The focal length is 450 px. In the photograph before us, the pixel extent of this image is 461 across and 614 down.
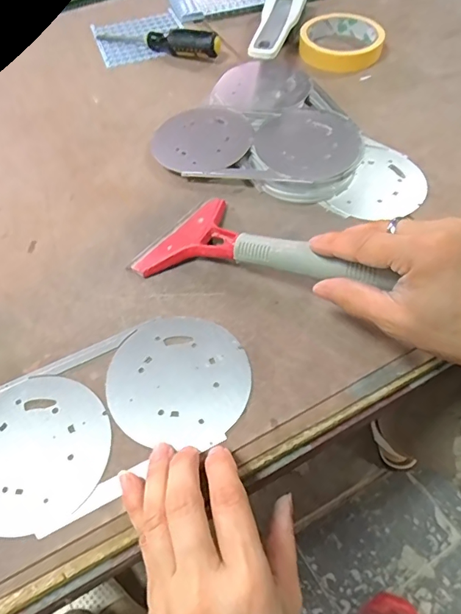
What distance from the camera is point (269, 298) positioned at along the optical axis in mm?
338

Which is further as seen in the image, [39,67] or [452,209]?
[39,67]

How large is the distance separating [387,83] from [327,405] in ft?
1.289

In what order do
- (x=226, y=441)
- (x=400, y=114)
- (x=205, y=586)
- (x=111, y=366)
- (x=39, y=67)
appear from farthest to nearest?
(x=39, y=67) > (x=400, y=114) > (x=111, y=366) > (x=226, y=441) > (x=205, y=586)

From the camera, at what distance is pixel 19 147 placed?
1.494 feet

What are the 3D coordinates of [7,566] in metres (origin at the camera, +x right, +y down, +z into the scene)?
(-0.122, 0.142, 0.244)

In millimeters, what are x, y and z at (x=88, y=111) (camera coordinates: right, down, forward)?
(-152, -210, 481)

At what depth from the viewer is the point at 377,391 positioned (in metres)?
0.300

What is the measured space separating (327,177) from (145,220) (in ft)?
0.544

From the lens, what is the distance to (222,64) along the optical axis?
1.732 feet

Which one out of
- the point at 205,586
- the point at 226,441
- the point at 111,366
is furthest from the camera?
the point at 111,366

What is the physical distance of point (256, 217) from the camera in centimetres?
39.0

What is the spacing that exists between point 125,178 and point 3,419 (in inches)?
9.42

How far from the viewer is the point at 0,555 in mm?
247

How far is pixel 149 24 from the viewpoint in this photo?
583mm

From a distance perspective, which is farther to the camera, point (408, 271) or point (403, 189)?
point (403, 189)

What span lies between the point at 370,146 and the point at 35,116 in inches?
13.90

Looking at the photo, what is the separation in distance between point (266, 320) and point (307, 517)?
0.516 m

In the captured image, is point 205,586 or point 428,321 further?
point 428,321

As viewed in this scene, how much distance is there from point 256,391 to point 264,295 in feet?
0.260

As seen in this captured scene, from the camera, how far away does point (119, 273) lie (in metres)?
0.354

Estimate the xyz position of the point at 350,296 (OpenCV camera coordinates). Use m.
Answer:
(0.075, -0.007, 0.279)

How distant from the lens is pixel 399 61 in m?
0.519
